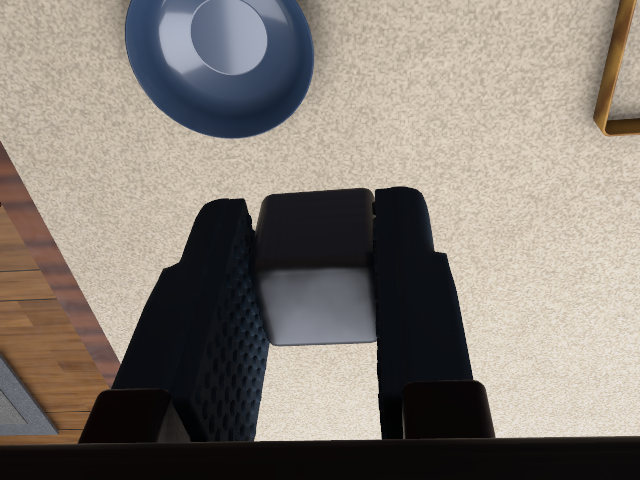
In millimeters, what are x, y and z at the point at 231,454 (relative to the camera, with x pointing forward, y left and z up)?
(66, 11, -26)

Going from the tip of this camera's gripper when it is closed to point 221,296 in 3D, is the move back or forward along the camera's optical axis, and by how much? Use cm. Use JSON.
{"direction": "back", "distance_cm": 3.1}

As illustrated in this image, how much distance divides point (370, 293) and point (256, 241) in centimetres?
2.7

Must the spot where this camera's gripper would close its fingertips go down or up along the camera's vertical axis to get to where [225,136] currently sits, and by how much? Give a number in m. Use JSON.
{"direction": "up", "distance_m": 0.113}

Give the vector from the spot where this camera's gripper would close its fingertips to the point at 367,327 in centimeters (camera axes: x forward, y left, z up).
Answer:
(-0.7, -1.1, -1.6)

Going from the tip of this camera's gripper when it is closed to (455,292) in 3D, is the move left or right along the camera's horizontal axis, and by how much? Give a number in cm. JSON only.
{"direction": "right", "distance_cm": 2.3}

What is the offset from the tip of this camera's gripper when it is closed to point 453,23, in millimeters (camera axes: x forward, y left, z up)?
(411, -132, 217)

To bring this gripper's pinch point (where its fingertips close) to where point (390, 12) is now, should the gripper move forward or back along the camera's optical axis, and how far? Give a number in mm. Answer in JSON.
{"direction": "forward", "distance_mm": 407}

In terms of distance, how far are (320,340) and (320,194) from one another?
0.113 ft

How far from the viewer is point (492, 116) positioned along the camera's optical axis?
60.4cm

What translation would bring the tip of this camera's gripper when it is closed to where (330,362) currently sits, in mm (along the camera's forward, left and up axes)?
(764, -17, -196)

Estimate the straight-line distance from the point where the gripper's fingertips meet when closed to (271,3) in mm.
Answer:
464

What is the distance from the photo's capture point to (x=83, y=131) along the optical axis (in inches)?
25.24

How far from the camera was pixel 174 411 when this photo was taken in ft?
0.271

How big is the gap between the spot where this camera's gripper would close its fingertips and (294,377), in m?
0.828

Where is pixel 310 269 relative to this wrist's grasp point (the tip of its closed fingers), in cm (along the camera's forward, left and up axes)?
(-1.7, 0.2, -0.2)

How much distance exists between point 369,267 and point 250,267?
25 millimetres

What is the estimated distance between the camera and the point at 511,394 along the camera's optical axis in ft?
3.039

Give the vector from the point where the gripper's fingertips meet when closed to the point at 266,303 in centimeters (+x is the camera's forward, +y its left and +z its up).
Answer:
(-1.0, 1.2, -1.0)

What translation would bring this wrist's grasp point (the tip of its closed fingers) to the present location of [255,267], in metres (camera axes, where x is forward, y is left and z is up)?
(-0.016, 0.013, -0.002)
